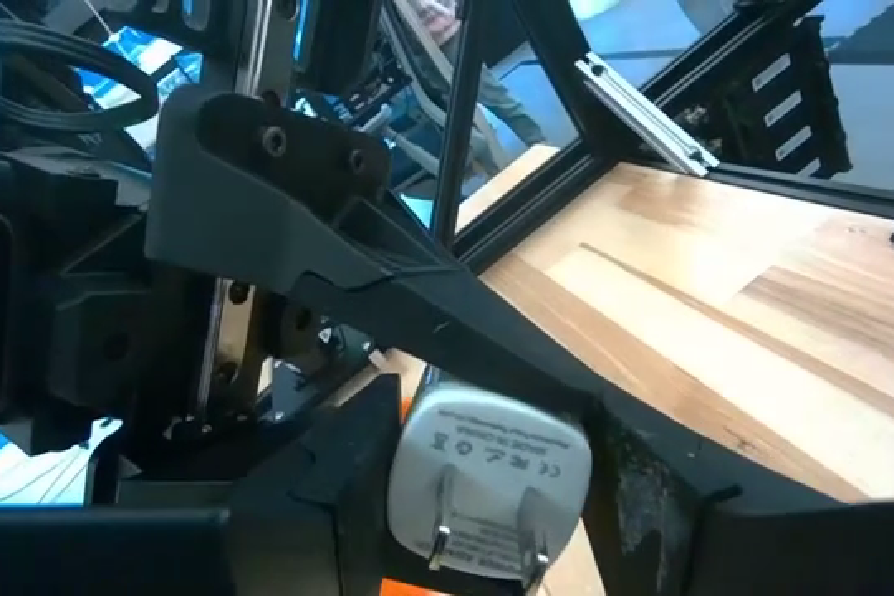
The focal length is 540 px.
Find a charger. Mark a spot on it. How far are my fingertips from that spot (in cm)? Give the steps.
Where the fingertips would meet: at (485, 396), depth ≈ 11.0 cm
Charger: at (489, 480), depth ≈ 8.2 cm
Ahead = object depth − fingertip depth = 8.2 − 11.0 = -2.8 cm
Right of the fingertips ≈ -0.2 cm
Down from the fingertips ≈ 0.8 cm
Total distance = √(ahead² + right² + down²) = √((-2.8)² + (-0.2)² + 0.8²) = 2.9 cm
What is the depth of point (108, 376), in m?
0.106
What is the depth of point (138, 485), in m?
0.101
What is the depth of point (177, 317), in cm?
11.6
